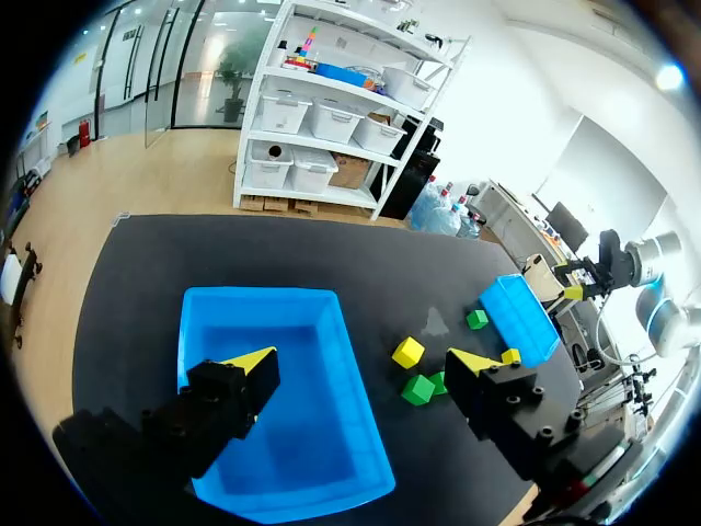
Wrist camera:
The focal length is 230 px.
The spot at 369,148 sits 142.4 cm from the camera.
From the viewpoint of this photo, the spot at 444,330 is 38.8 cm away.
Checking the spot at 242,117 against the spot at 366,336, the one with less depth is the spot at 366,336.
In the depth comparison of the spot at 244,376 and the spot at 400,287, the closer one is the spot at 244,376.
